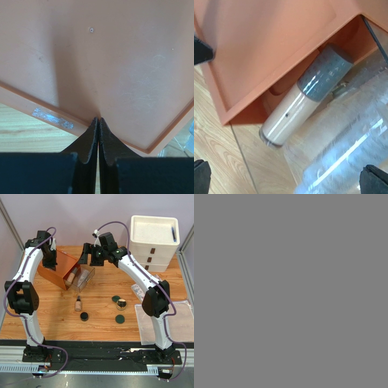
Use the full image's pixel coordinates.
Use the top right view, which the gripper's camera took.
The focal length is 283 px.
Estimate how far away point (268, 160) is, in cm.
43.8
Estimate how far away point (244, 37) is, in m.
0.25
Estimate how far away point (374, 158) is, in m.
0.23
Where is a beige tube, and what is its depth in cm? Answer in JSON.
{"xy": [291, 114], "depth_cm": 26.3}
